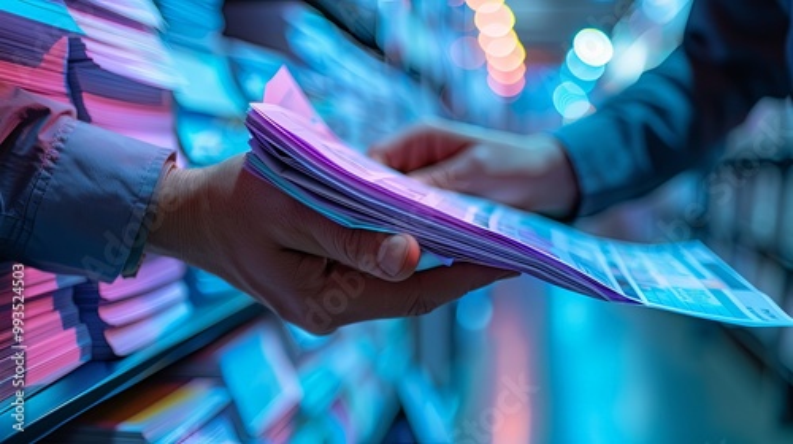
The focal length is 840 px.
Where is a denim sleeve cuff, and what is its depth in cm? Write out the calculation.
Position in the image: (92, 203)
Edge pixels: (67, 271), (119, 135)
Size in the image = √((119 - 67)² + (271 - 135)²) = 146 px
Physical size ≈ 10.0 cm
Distance from the camera = focal length · physical size / size in the image = 840 · 10.0 / 146 = 57.5 cm
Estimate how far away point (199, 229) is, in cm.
61.9
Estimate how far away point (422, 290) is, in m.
0.67
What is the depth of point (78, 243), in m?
0.57
